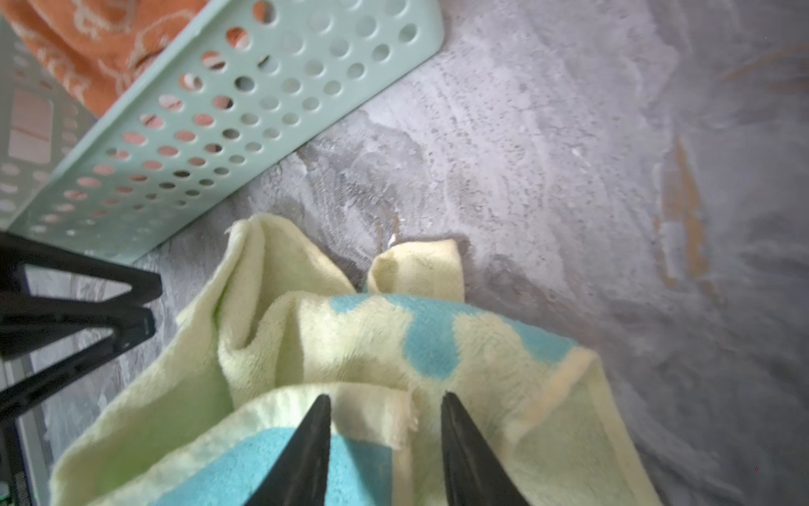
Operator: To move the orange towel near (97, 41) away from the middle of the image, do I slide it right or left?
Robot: Left
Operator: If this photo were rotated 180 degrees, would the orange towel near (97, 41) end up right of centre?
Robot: Yes
